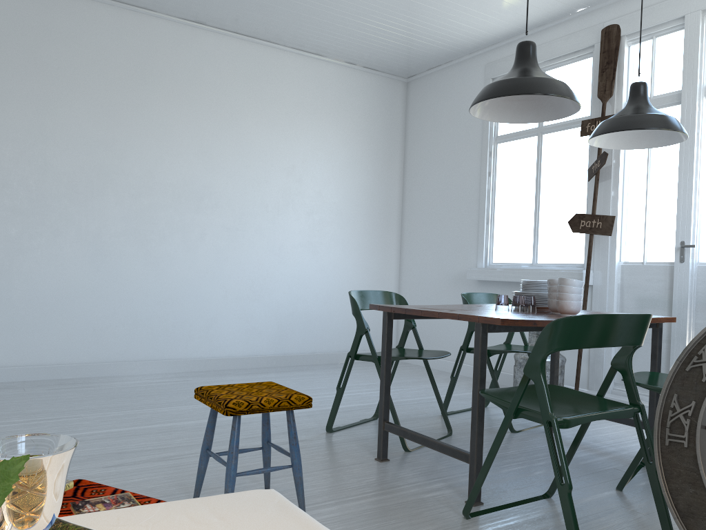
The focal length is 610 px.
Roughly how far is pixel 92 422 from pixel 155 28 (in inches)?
159

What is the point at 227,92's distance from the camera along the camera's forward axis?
6.65 metres

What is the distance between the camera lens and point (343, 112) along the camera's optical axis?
7.48m

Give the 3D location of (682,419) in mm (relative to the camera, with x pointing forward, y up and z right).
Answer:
(2414, -565, 1303)

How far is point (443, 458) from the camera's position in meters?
3.74

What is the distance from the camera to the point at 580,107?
3582 mm

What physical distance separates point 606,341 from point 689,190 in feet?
10.1

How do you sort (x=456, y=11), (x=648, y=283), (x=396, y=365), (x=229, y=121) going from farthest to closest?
(x=229, y=121), (x=456, y=11), (x=648, y=283), (x=396, y=365)

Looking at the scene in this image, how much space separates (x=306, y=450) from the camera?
12.4ft

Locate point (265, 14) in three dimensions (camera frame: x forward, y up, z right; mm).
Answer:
(6142, 2629, -876)

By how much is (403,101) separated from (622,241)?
12.0 feet

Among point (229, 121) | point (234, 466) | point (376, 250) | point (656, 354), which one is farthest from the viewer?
point (376, 250)

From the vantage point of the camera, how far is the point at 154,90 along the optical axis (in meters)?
6.22

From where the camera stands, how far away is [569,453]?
10.0 feet

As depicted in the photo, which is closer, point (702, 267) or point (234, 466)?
point (234, 466)

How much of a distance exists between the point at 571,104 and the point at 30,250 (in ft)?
15.7

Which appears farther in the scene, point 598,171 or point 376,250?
point 376,250

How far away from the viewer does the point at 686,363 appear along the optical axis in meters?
2.46

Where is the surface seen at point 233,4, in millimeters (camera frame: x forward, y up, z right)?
(5946, 2640, -1164)

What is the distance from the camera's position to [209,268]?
659 centimetres

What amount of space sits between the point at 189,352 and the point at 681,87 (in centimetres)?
524

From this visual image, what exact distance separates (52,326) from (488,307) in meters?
4.12

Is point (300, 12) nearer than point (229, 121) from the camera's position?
Yes
